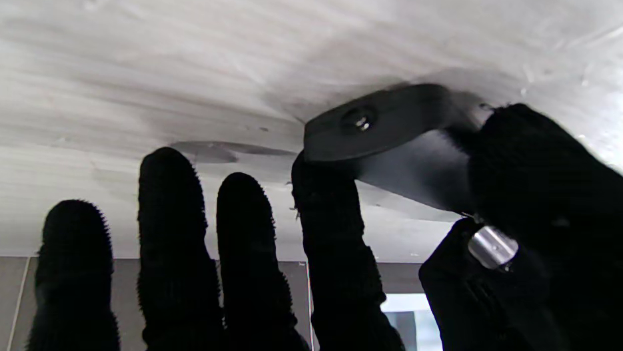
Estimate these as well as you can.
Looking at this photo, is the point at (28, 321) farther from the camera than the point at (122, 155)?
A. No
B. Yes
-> B. Yes
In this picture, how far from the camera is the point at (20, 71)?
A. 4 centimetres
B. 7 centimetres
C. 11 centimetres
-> B. 7 centimetres
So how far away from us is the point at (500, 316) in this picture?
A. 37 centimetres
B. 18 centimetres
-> B. 18 centimetres
